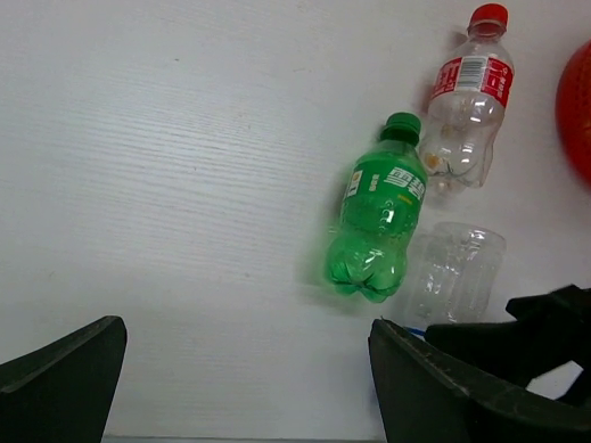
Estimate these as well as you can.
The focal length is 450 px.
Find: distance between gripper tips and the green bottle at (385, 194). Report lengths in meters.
Around 0.221 m
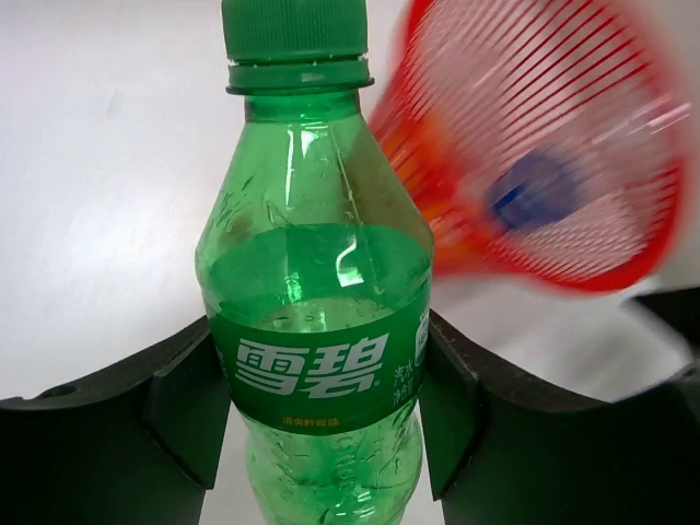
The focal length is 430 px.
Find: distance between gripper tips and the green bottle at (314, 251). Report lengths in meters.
Around 0.072 m
